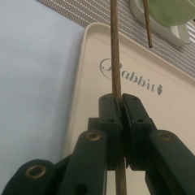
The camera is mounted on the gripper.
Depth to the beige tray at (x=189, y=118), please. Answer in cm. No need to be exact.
25 cm
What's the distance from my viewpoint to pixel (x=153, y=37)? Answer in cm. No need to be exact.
30 cm
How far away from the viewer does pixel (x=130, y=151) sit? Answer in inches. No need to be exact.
3 in
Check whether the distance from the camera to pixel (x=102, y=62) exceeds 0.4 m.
no
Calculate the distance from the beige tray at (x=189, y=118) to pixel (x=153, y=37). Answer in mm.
149 mm
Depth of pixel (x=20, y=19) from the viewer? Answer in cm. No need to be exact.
17 cm
